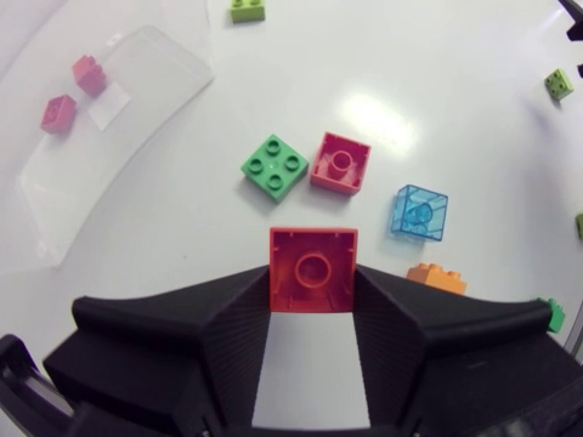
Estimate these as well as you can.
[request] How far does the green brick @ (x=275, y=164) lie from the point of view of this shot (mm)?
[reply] Around 170 millimeters.
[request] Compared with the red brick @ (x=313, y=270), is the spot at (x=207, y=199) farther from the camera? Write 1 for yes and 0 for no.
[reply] 1
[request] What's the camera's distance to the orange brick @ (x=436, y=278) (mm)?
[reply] Around 148 millimeters.
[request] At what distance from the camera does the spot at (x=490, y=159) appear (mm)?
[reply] Around 190 millimeters.
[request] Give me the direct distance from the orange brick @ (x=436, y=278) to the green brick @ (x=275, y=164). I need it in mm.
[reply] Around 123 millimeters.
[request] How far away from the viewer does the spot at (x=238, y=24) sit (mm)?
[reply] Around 208 millimeters.
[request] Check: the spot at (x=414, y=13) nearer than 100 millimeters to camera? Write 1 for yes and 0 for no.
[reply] 0
